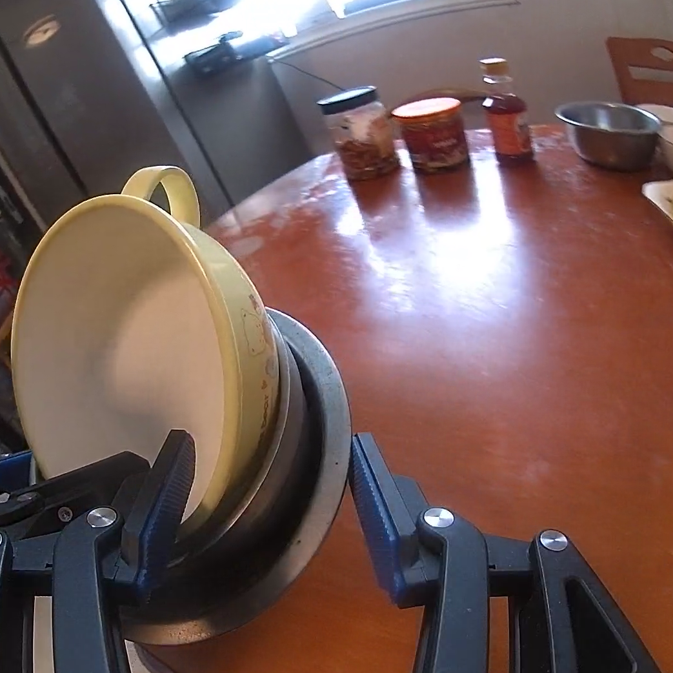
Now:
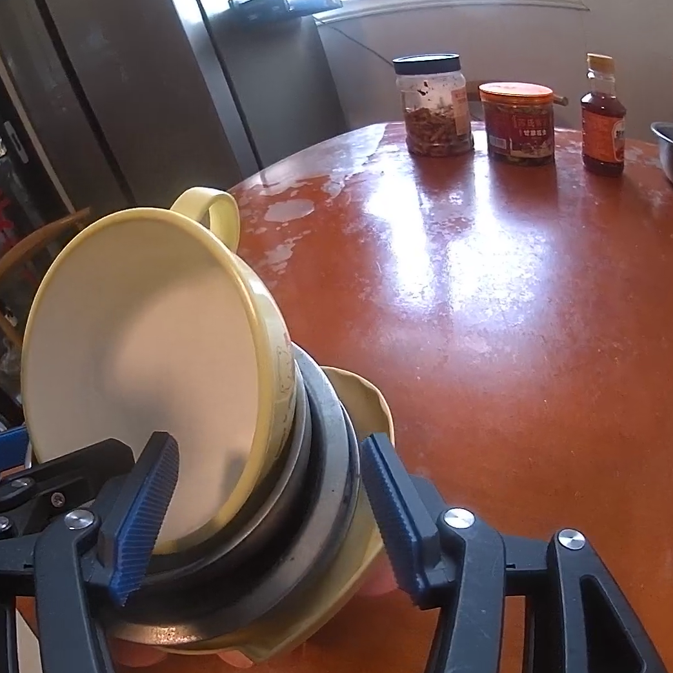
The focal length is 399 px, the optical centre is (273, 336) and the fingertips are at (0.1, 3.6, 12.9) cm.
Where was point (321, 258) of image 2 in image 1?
[276, 286]
